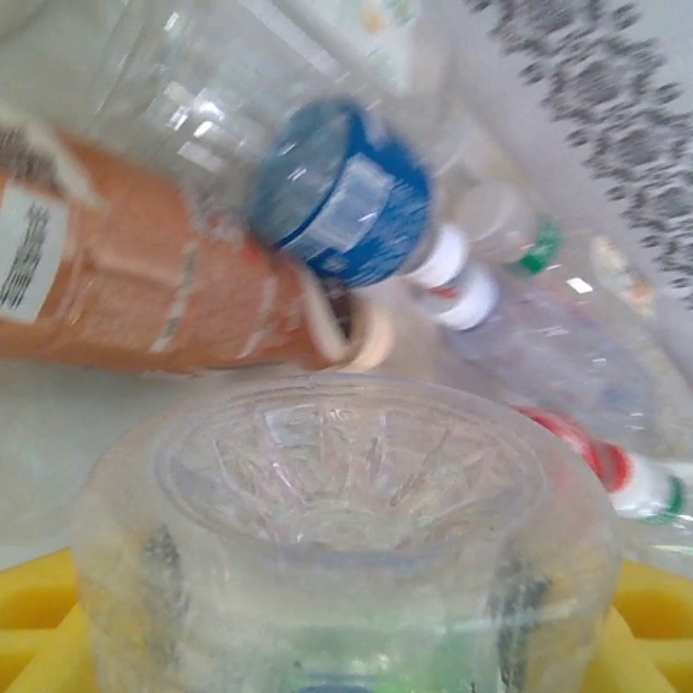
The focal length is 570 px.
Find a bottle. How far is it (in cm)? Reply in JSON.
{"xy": [511, 331], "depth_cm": 28.2}
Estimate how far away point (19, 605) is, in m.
0.07
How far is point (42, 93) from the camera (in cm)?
18.9
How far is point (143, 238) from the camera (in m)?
0.14
